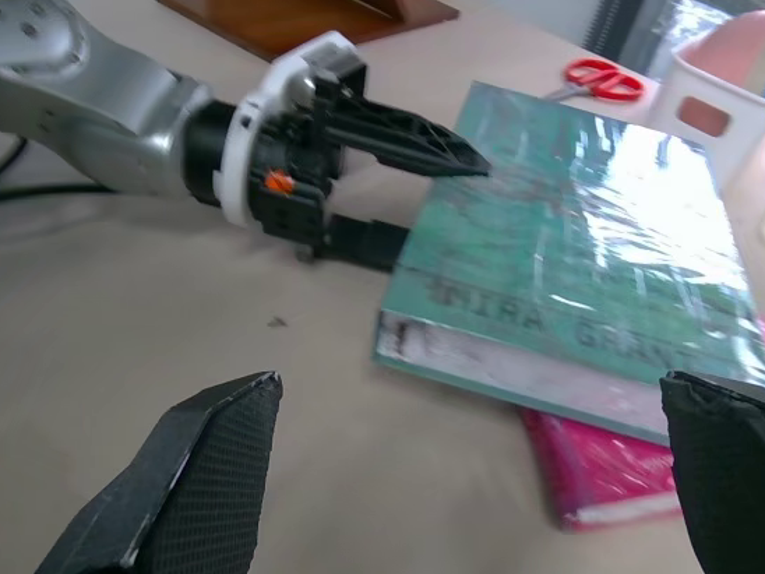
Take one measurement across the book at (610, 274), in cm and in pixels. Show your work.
Real size ≈ 16.3 cm
Opposite edges: (417, 220), (754, 314)
Apparent size = √((754 − 417)² + (314 − 220)²) = 350 px
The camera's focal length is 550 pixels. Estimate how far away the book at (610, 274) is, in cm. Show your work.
Distance = focal length × real size ÷ apparent size = 550 × 16.3 ÷ 350 = 25.6 cm
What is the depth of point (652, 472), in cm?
23.0
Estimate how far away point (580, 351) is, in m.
0.230
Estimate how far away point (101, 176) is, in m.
0.276
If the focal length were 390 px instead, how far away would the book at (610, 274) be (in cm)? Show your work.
Distance = focal length × real size ÷ apparent size = 390 × 16.3 ÷ 350 = 18.2 cm
